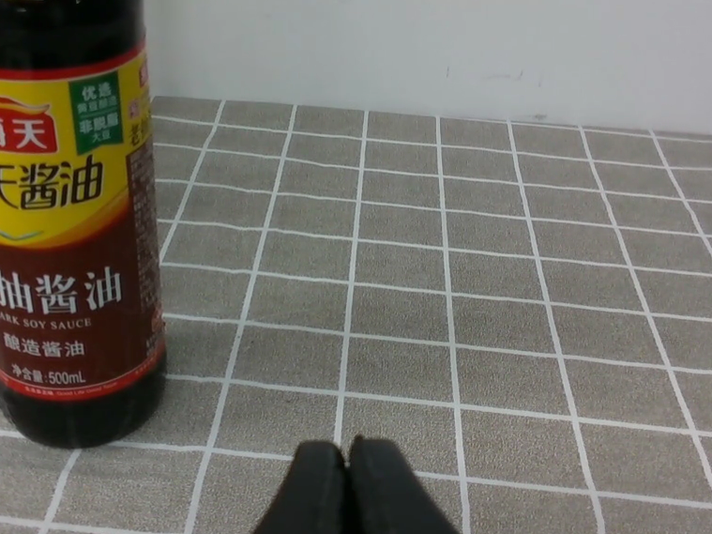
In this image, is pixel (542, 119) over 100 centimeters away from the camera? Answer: nope
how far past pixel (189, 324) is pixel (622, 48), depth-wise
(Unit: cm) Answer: It's 17.3 centimeters farther away.
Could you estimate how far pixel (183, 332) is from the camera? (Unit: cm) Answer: 39.0 centimeters or so.
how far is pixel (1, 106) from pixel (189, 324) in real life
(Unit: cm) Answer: roughly 17.9 centimeters
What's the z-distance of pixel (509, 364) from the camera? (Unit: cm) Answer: 38.8 centimeters from the camera.
